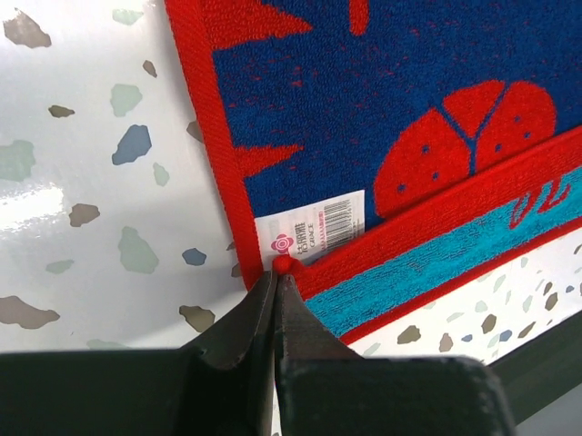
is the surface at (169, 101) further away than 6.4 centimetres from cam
Yes.
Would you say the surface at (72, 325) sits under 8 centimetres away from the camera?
No.
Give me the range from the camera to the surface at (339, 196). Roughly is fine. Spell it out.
Fifteen centimetres.
